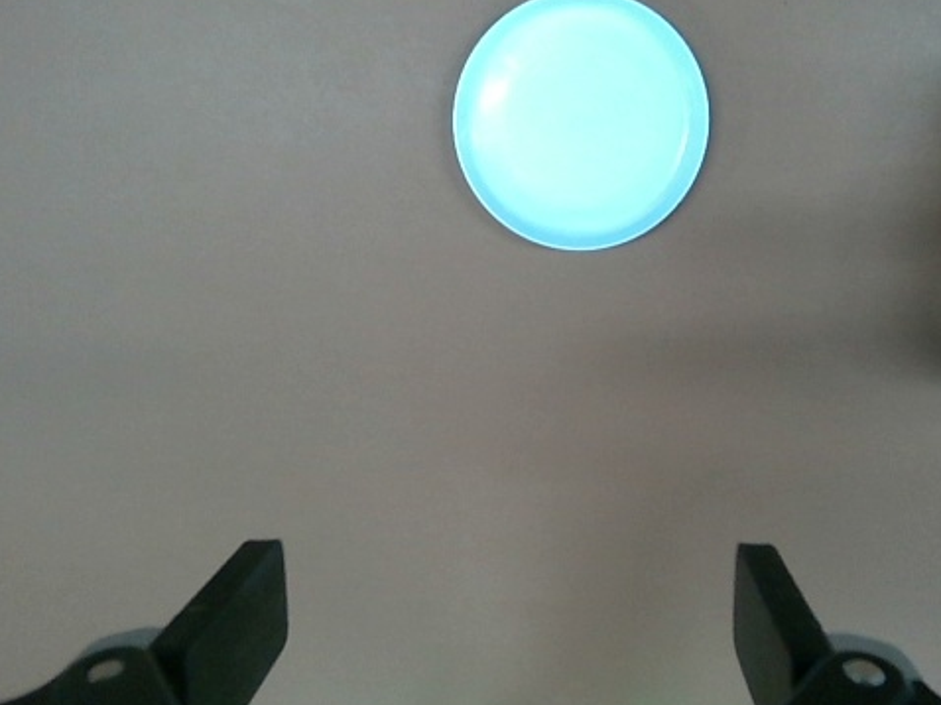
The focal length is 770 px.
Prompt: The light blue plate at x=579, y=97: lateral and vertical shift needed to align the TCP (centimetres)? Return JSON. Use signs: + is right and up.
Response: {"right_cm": 2.6, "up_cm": 17.4}

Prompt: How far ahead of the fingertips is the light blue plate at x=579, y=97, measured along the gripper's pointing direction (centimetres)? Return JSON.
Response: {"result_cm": 41.3}

